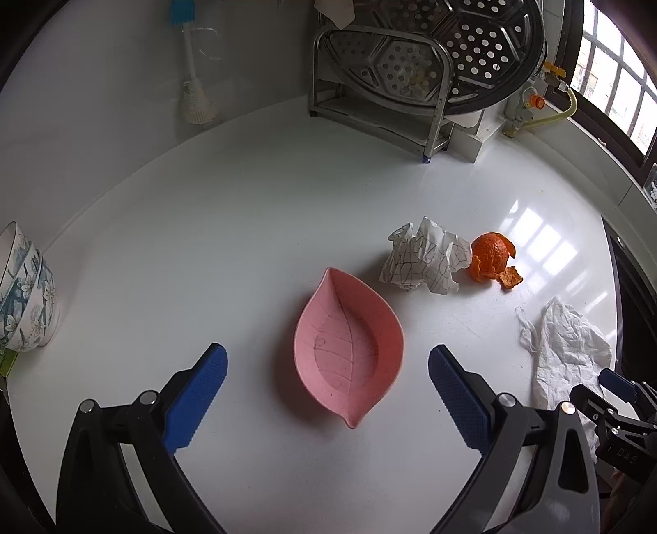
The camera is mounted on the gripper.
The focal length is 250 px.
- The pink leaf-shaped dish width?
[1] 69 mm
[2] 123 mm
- [1]
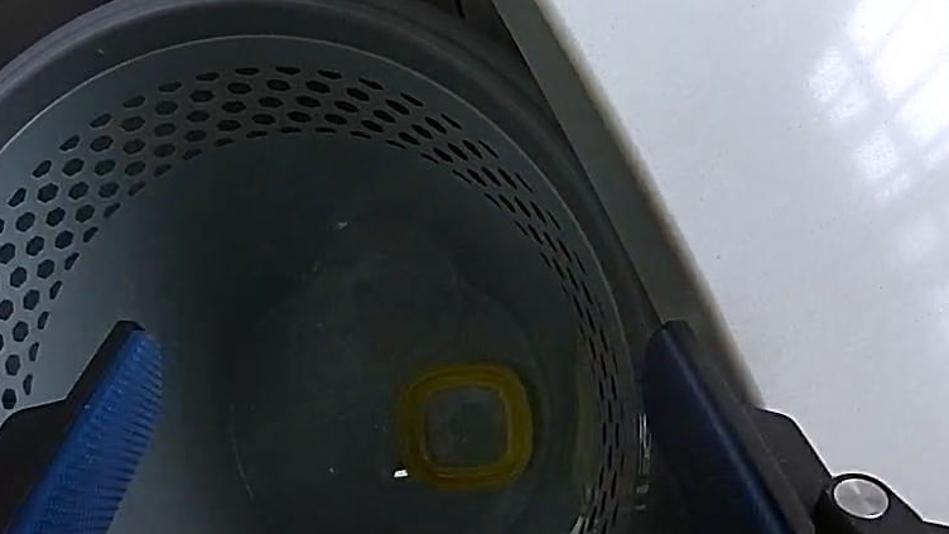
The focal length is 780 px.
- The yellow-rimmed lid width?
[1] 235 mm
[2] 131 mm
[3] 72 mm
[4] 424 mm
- [3]
